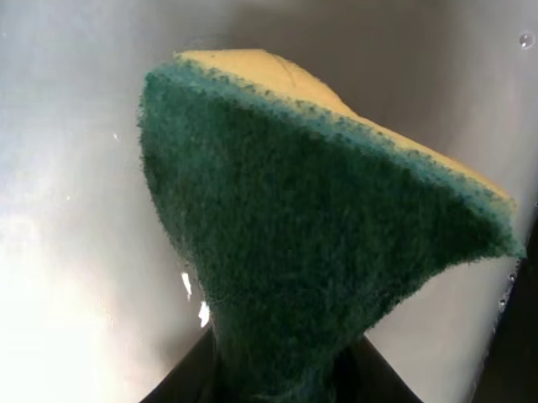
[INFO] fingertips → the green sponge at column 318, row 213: 45 mm
